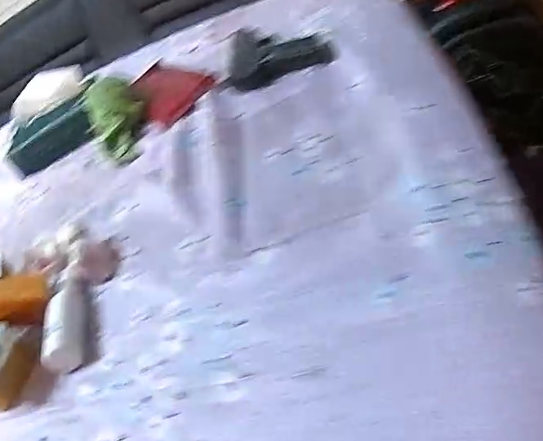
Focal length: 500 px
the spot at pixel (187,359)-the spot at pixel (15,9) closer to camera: spot at pixel (187,359)
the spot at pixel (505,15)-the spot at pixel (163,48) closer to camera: spot at pixel (163,48)
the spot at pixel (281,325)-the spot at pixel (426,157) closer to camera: spot at pixel (281,325)
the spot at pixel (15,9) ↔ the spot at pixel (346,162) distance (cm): 187.3
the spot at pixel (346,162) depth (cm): 38.8
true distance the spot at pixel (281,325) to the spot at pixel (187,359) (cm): 6.7
